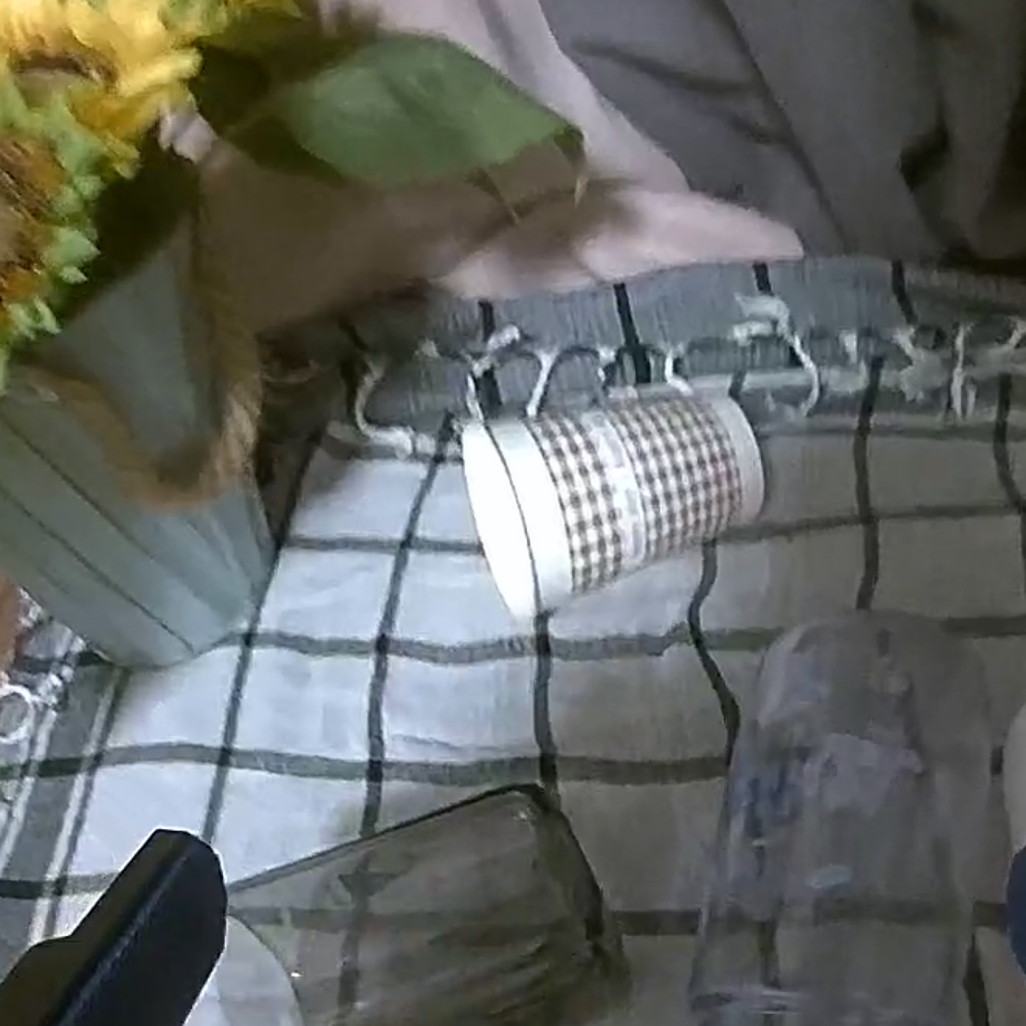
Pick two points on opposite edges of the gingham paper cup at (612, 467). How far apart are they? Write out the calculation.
Real size ≈ 5.6 cm
Endpoints: (598, 409), (638, 568)
Size in the image = sqrt((638 - 598)^2 + (568 - 409)^2) = 164 px
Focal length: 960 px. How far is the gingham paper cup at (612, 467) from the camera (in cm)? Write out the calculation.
Depth = focal length * real size / size in the image = 960 * 5.6 / 164 = 32.8 cm
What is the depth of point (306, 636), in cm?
35.7
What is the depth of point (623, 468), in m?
0.318
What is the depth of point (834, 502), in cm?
36.6
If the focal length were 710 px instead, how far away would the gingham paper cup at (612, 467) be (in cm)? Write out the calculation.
Depth = focal length * real size / size in the image = 710 * 5.6 / 164 = 24.2 cm
